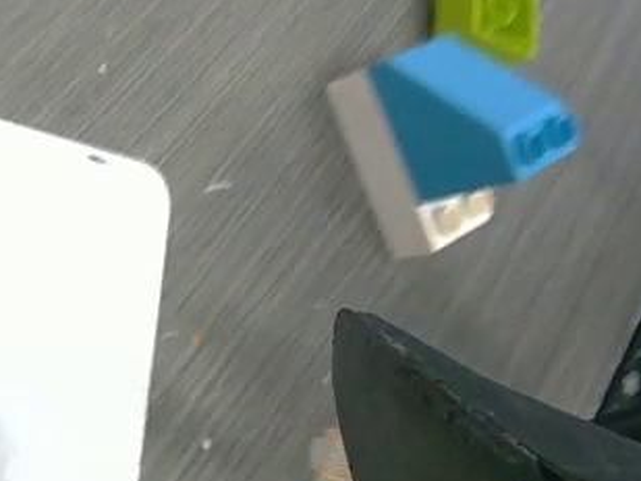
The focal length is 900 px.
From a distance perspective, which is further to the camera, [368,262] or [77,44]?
[368,262]

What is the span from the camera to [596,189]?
15.86 inches

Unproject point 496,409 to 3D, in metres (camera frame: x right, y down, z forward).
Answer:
(0.018, 0.018, 0.103)

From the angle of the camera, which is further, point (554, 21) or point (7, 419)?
point (554, 21)

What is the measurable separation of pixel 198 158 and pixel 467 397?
17.8 cm

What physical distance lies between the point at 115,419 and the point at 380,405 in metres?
0.106

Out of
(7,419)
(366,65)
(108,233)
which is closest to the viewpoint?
(7,419)

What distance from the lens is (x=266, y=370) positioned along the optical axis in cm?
27.7

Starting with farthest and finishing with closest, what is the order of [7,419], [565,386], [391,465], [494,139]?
[565,386] → [494,139] → [7,419] → [391,465]

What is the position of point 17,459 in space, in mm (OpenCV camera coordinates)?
(-69, 51, 197)

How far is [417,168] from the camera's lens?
0.297 m

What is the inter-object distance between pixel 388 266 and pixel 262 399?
2.78 inches

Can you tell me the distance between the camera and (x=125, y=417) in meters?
0.217

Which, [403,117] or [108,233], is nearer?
[108,233]

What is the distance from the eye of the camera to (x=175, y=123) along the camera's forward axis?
0.877ft

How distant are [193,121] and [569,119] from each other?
11.1 cm

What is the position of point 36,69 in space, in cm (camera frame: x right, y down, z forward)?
(-7.8, -4.8, 23.9)

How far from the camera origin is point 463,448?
0.329 feet

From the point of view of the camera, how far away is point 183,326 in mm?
259

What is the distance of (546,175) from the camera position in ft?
1.254

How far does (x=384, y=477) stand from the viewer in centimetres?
12.6

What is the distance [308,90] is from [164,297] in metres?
0.092

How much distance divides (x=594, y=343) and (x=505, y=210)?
0.067 meters
